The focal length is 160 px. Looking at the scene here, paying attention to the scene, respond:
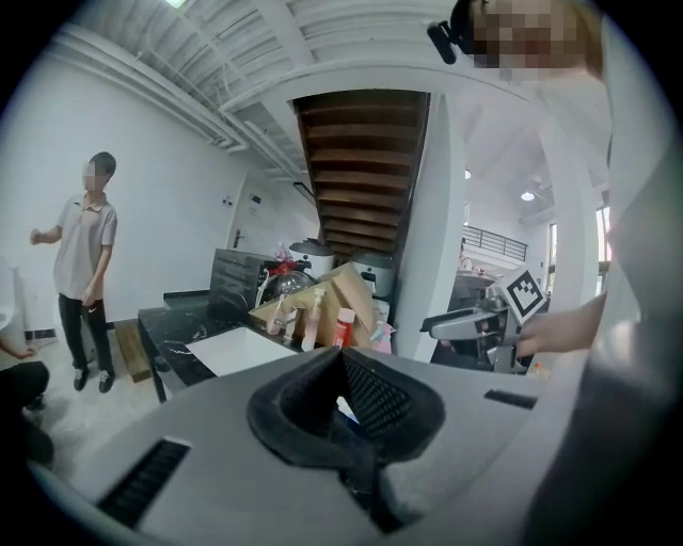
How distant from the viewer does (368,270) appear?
65.14 inches

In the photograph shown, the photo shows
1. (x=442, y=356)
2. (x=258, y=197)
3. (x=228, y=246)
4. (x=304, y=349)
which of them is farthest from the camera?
(x=258, y=197)

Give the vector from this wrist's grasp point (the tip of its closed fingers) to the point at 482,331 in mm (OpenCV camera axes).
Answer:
(203, 37, 74)

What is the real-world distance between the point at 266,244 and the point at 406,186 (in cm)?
307.9

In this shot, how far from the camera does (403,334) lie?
1.207m

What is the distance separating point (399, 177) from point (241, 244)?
2.897 m

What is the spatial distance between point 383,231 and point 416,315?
1.772 meters

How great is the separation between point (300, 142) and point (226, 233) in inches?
74.11

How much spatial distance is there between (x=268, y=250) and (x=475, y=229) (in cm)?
849.6

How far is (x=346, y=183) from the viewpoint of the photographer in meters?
1.958

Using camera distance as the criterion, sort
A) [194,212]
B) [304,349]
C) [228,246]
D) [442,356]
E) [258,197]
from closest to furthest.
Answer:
1. [304,349]
2. [442,356]
3. [194,212]
4. [228,246]
5. [258,197]

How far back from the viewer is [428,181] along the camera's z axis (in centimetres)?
139.8

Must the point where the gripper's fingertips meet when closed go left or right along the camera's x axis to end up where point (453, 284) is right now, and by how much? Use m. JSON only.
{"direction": "right", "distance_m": 0.583}

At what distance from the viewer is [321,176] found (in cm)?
198.4

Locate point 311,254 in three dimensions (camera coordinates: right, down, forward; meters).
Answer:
(-0.324, -0.179, 1.745)

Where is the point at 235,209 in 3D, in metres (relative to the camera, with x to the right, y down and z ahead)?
(-1.838, -1.070, 2.421)

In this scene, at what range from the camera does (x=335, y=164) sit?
1788mm

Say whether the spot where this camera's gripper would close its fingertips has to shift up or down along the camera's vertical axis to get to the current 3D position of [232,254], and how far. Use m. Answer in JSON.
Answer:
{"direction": "up", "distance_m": 0.171}

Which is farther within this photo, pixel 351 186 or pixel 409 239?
pixel 409 239

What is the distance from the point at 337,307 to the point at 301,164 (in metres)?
2.963

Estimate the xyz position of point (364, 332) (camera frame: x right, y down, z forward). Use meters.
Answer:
(0.104, 0.268, 0.665)

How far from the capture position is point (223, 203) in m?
2.159

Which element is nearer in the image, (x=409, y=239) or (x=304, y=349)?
(x=304, y=349)

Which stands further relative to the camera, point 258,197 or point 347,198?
point 258,197

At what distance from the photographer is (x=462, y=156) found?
72.3 centimetres

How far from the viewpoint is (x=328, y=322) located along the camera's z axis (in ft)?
2.218

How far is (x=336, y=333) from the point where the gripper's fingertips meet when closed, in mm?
490
